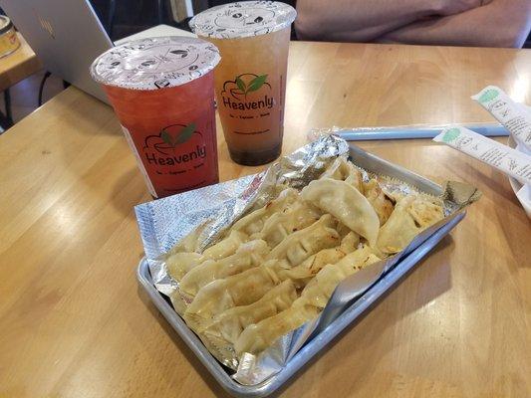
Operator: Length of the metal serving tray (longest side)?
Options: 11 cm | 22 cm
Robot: 22 cm
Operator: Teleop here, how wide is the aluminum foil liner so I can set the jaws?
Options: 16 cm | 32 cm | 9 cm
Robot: 16 cm
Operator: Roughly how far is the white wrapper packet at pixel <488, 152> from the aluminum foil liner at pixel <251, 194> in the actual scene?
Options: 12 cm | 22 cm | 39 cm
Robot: 22 cm
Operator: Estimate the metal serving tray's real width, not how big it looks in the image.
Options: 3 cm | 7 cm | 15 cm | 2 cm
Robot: 15 cm
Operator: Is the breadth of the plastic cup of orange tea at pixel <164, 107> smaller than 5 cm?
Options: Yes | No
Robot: No
